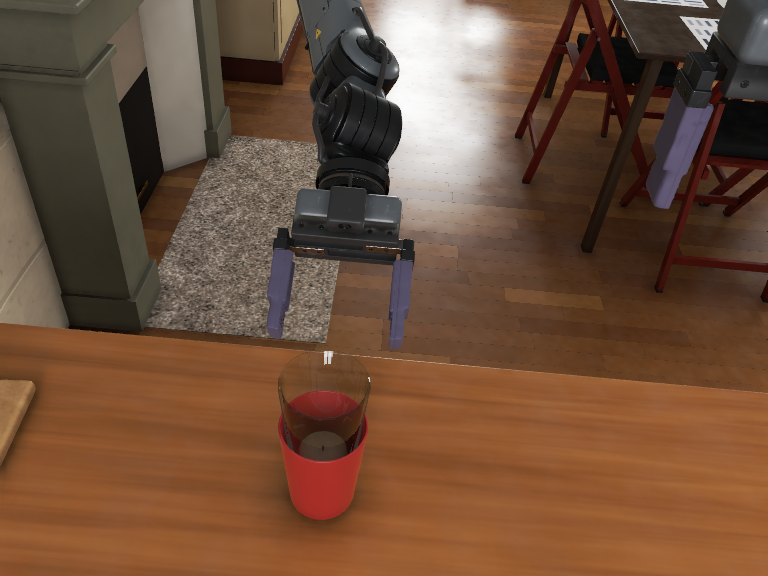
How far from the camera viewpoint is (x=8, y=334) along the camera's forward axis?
2.492 ft

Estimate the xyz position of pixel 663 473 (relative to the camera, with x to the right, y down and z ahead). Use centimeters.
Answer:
(27.3, 18.1, 68.5)

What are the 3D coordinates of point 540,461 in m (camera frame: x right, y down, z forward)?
(0.153, 0.169, 0.685)

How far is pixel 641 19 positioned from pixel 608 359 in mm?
1031

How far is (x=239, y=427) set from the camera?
2.264 feet

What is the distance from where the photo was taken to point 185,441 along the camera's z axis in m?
0.673

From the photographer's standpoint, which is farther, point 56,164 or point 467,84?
point 467,84

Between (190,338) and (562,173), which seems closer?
(190,338)

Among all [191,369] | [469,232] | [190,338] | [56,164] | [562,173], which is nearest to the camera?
[191,369]

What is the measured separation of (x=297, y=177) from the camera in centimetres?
267.4

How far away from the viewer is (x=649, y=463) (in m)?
0.692

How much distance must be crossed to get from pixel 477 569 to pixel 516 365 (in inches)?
57.58

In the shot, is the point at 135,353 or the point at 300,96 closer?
the point at 135,353

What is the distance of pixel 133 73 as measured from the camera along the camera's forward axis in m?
2.252

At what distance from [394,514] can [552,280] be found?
5.899 feet

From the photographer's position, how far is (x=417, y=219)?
2.531 meters

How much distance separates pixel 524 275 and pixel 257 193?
1.010m

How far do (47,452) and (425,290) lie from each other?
1.659 metres

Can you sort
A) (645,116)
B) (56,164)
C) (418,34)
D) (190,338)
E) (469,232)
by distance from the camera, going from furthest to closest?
(418,34) > (645,116) > (469,232) > (190,338) > (56,164)

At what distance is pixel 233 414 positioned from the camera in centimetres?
70.1

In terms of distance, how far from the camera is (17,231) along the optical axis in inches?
66.47

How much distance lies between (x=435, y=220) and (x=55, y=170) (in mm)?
1295

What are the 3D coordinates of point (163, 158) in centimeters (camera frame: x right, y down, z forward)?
(-82.0, -48.2, 260.9)
